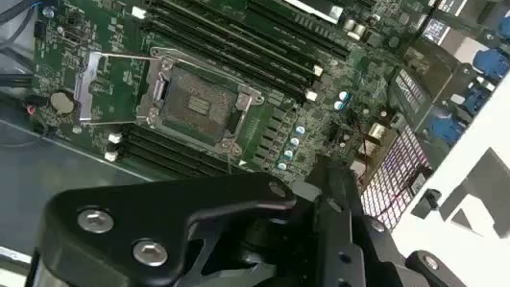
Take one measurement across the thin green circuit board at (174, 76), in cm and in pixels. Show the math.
Physical size: about 31.6 cm
Edges: (36, 76), (393, 76)
Size in the image = 393 - 36 = 357 px
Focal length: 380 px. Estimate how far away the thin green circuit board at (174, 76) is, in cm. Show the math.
Depth = focal length * physical size / size in the image = 380 * 31.6 / 357 = 33.6 cm
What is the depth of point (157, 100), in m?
0.338
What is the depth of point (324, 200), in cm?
12.1
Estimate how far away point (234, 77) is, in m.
0.329
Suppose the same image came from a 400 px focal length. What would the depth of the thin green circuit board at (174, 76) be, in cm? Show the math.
Depth = focal length * physical size / size in the image = 400 * 31.6 / 357 = 35.4 cm
